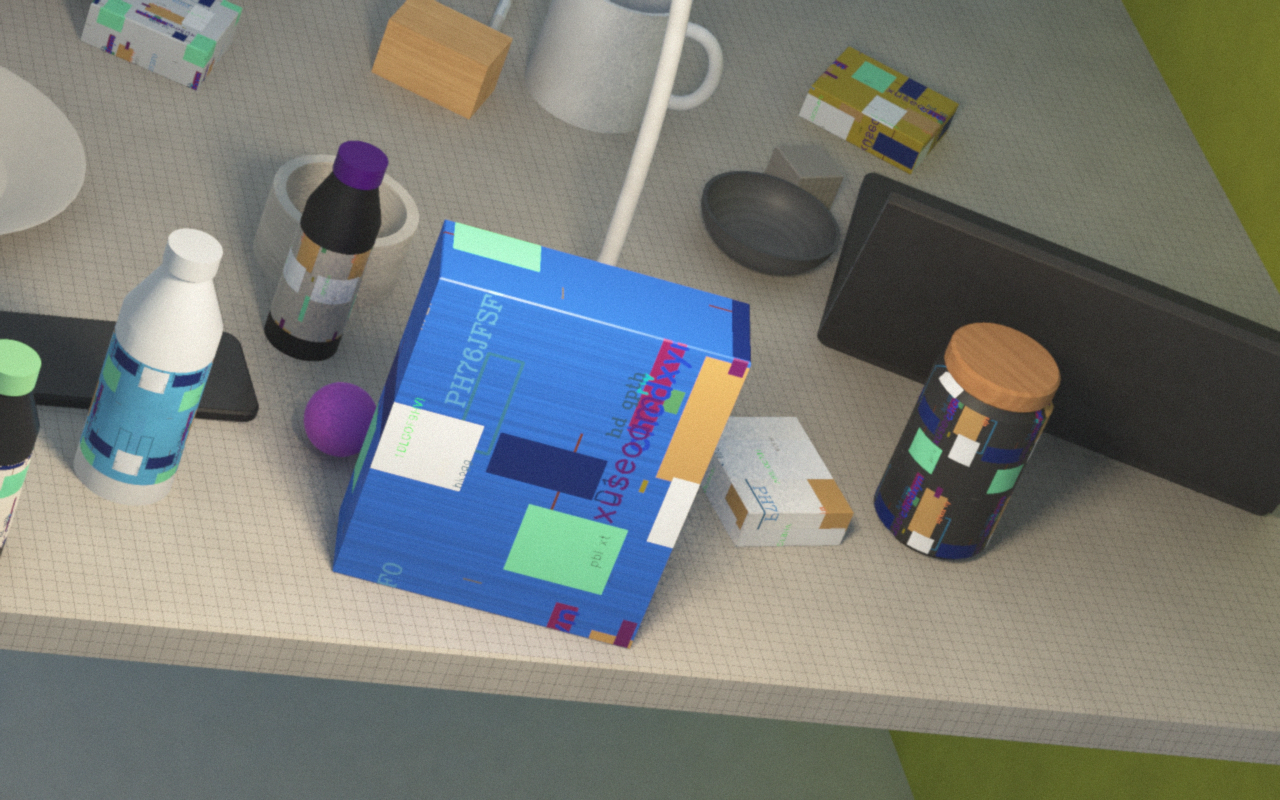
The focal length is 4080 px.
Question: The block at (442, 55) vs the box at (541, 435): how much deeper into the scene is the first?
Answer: 0.5 meters

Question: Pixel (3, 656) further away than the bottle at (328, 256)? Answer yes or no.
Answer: Yes

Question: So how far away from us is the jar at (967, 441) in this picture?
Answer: 2.4 meters

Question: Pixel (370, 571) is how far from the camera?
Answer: 2.3 meters

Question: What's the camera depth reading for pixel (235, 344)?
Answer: 2.4 meters

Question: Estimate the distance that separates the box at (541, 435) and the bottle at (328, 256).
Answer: 0.2 meters

